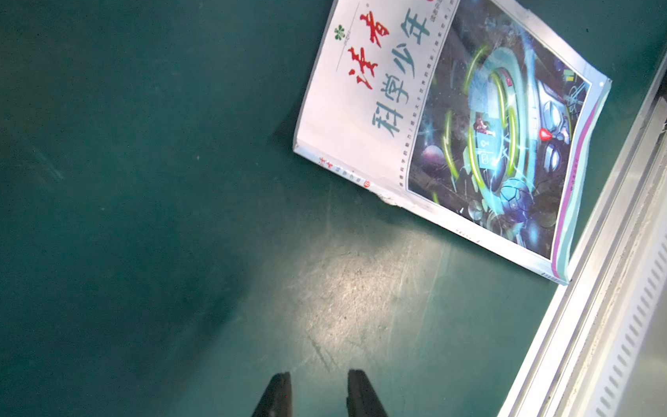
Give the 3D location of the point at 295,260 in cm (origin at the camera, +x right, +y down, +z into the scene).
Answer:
(-2.4, 3.1, 16.5)

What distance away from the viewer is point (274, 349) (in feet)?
0.522

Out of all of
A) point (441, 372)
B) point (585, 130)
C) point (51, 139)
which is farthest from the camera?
point (585, 130)

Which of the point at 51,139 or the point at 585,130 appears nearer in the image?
the point at 51,139

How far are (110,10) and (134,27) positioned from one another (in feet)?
0.042

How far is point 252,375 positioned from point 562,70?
0.340 m

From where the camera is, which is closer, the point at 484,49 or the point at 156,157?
the point at 156,157

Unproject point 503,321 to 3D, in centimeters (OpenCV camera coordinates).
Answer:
(13.9, 8.7, 22.2)

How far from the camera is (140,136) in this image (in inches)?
5.48

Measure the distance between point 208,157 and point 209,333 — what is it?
0.095 meters

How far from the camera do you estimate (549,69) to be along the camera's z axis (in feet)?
0.791

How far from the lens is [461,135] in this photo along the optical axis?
20.3cm

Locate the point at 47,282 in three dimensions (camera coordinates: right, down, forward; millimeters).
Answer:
(-142, 34, 123)

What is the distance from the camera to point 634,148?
0.290m

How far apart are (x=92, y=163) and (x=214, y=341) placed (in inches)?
4.37

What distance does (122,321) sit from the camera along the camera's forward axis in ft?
0.437

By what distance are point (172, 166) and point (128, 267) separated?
2.19 inches

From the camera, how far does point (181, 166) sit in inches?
5.71

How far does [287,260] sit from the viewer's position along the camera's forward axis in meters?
0.163

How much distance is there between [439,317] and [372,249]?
0.074 m

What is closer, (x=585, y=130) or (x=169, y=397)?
(x=169, y=397)

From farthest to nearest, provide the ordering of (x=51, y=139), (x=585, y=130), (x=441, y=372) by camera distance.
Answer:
(x=585, y=130)
(x=441, y=372)
(x=51, y=139)

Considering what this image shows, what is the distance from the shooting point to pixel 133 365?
13.4 centimetres
